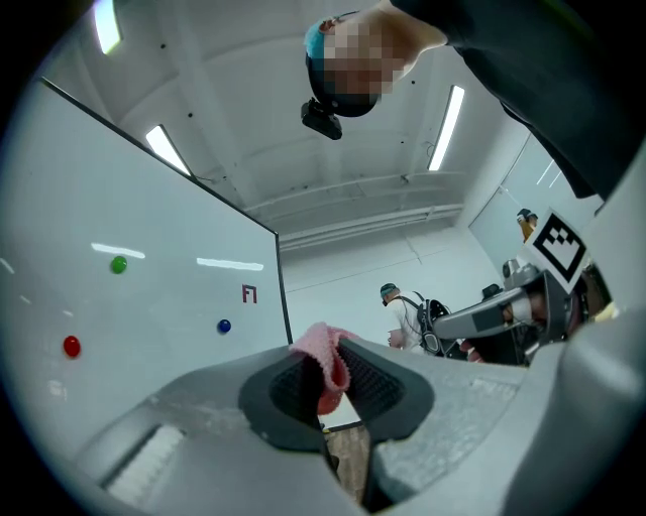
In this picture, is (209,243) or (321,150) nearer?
(209,243)

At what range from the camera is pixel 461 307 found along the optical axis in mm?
2125

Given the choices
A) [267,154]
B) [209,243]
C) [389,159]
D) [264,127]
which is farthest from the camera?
[389,159]

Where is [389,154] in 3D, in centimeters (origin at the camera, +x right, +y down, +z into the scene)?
(129.9, -215.1, 252.9)

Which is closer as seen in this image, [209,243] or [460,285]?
[209,243]

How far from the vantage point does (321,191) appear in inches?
113.89

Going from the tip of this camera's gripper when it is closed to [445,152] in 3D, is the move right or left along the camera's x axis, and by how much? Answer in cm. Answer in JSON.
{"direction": "right", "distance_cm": 176.9}

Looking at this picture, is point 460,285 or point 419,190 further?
point 419,190

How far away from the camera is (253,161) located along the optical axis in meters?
2.213

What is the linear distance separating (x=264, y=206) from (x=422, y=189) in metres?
3.360

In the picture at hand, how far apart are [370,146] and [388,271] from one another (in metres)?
2.365

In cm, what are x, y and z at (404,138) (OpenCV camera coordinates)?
(152.8, -236.2, 222.8)

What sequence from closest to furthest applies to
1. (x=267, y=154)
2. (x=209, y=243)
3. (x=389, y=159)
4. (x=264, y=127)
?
(x=209, y=243) < (x=264, y=127) < (x=267, y=154) < (x=389, y=159)

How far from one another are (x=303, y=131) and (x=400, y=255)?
2.812m

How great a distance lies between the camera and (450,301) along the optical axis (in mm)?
2222

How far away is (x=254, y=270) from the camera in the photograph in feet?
1.670

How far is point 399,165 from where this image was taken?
2.746 meters

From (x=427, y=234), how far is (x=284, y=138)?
336.6cm

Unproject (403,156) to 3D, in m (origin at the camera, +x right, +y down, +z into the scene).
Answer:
(1.634, -2.184, 2.563)

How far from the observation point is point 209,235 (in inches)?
15.94

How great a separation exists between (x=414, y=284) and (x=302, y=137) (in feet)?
10.418

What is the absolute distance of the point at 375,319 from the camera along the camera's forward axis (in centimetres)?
231.2

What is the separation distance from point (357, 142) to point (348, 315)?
3035 millimetres

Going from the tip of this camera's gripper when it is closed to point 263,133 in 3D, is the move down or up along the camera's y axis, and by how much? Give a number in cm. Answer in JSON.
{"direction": "up", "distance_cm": 207.8}

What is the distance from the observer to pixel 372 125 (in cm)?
203.3

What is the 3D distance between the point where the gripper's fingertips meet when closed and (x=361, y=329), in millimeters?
2457

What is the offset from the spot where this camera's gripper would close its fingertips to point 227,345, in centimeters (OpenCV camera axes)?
(-24.0, 14.7, 20.0)
